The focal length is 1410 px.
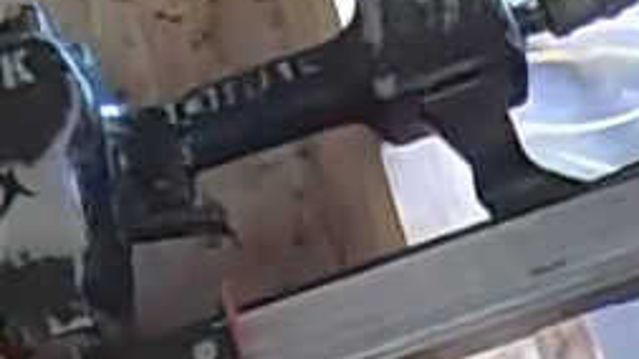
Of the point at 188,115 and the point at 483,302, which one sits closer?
the point at 483,302

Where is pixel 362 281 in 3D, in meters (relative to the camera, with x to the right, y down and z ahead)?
(0.016, 0.038, 0.521)

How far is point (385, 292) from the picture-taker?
51.5 centimetres

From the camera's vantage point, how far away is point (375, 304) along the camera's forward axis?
1.680ft

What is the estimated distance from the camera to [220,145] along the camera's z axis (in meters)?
0.56

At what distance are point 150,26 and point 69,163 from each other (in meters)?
0.19

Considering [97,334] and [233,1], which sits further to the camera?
[233,1]

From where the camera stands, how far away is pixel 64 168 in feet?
1.74

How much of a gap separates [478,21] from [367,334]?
134 mm

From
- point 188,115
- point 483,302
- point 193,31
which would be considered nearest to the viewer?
point 483,302

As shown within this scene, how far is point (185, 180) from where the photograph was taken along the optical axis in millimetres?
559

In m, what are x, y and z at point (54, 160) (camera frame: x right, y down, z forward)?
(-0.101, -0.007, 0.532)

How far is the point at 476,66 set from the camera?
0.55 meters

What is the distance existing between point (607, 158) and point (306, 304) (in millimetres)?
1349

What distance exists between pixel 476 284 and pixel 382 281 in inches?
1.32

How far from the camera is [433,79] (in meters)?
0.55

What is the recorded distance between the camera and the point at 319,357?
1.640 ft

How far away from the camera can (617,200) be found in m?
0.52

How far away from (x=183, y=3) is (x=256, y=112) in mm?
185

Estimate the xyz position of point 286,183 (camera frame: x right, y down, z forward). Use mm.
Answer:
(-15, 2, 650)

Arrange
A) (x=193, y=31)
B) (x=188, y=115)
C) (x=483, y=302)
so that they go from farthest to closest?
(x=193, y=31) > (x=188, y=115) > (x=483, y=302)

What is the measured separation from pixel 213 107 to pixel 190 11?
0.17 meters
